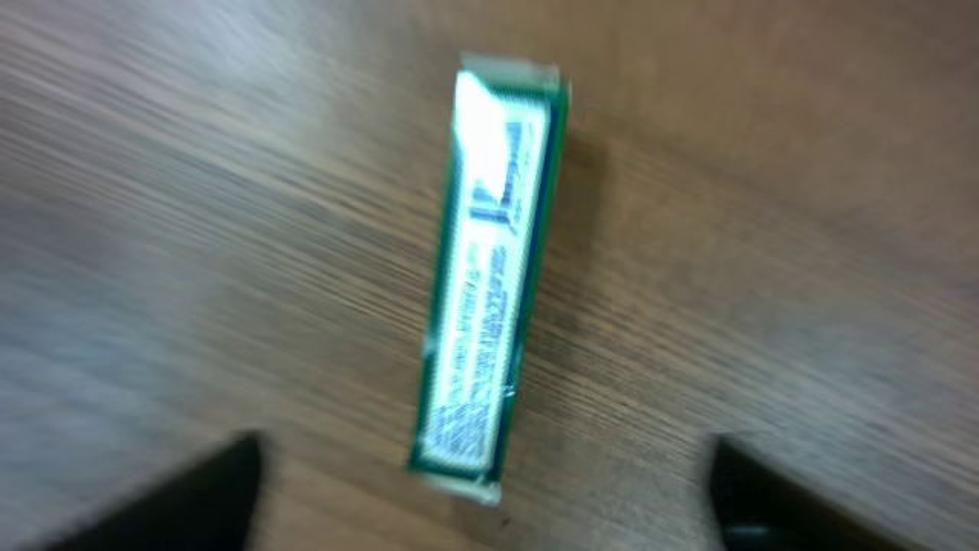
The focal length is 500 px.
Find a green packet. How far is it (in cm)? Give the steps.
Pixel: (511, 91)
Edges: (437, 273), (535, 286)
Span in pixels = sqrt((535 - 437)^2 + (286 - 273)^2) = 99 px
Actual span: about 2.2 cm
Distance = focal length * actual span / span in pixels = 500 * 2.2 / 99 = 11.1 cm
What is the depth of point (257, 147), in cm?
14.4
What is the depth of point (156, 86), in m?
0.142
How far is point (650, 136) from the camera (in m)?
0.139
